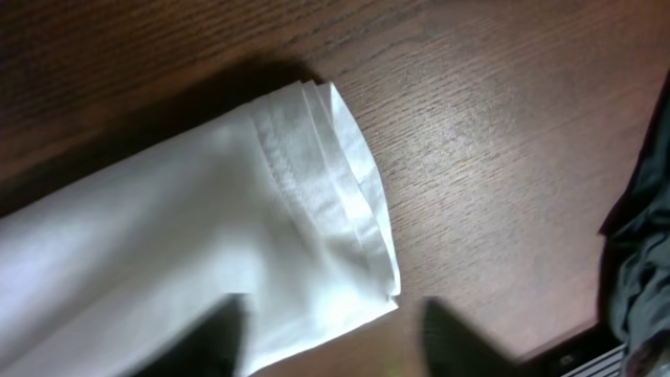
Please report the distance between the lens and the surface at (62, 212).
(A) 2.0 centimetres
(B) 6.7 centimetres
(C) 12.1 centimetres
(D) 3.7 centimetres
(C) 12.1 centimetres
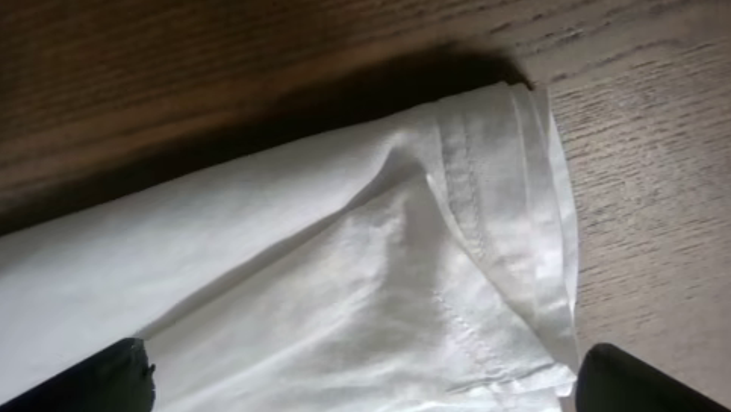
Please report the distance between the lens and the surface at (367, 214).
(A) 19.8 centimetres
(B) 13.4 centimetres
(B) 13.4 centimetres
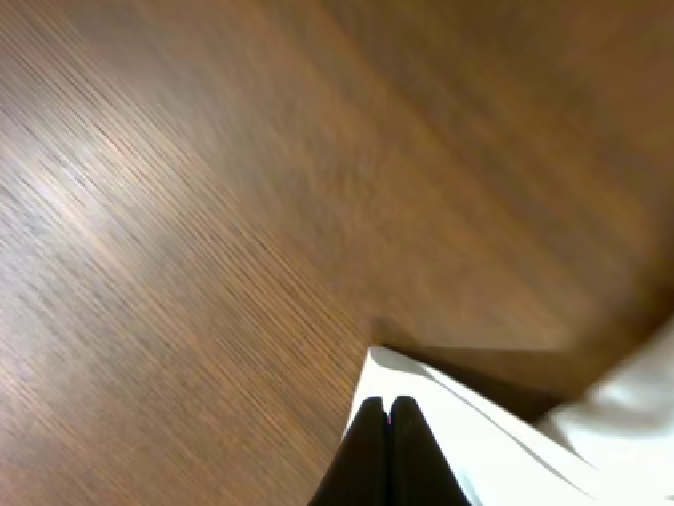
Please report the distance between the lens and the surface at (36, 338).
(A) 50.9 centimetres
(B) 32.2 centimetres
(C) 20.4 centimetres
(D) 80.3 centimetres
(C) 20.4 centimetres
